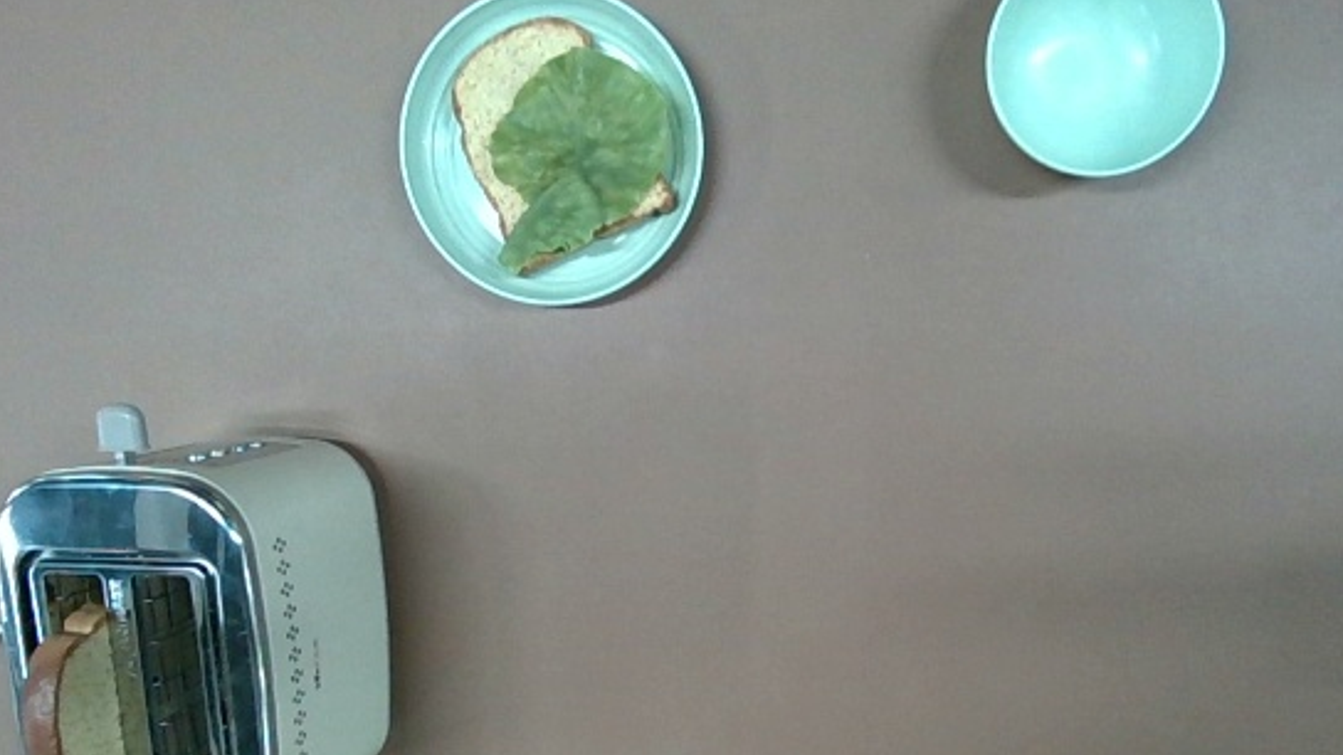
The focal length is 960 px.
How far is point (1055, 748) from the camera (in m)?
0.69
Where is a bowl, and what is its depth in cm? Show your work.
Pixel: (1107, 30)
Endpoints: (986, 53), (1223, 53)
Apparent span = 1223 − 986 = 237 px
Actual span ≈ 13.5 cm
Depth = focal length × actual span ÷ apparent span = 960 × 13.5 ÷ 237 = 54.7 cm
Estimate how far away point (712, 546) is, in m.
0.68
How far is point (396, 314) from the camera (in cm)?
66.7
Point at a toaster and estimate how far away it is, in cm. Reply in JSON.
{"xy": [230, 553], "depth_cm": 51.6}
